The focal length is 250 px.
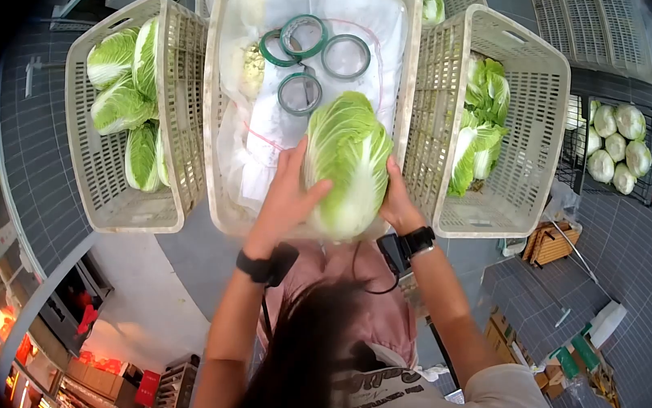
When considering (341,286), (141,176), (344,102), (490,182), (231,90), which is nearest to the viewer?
(341,286)

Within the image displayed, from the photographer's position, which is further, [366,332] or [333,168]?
[366,332]

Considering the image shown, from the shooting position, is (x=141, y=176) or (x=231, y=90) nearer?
(x=231, y=90)

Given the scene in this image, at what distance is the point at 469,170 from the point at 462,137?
0.135 metres

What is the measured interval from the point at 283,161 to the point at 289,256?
0.143 metres

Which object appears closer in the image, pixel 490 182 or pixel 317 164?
pixel 317 164

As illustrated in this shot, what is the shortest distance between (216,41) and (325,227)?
1.399ft

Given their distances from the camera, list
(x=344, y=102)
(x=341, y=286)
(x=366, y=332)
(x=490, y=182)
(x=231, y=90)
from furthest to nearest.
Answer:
(x=490, y=182) → (x=231, y=90) → (x=366, y=332) → (x=344, y=102) → (x=341, y=286)

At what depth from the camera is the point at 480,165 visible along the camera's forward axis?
80.0 cm

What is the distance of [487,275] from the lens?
169.7 cm

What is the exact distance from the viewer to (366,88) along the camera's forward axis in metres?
0.460

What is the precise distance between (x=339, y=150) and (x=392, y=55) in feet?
0.946

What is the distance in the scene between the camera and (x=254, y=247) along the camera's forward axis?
0.316 meters

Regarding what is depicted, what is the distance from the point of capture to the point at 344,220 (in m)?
0.381

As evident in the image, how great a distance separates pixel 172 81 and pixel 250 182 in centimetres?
33.4

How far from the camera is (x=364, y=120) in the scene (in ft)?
1.065

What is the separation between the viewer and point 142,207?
2.077ft

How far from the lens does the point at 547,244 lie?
128.1cm

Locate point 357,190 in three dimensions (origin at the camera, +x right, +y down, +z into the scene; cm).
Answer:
(4.5, -2.0, 36.0)

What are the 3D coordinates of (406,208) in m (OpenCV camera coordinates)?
(0.134, 0.007, 0.401)

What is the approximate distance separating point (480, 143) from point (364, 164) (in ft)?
2.244

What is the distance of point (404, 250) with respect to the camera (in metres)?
0.405

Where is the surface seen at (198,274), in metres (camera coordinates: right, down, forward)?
(-0.952, 0.504, 1.619)
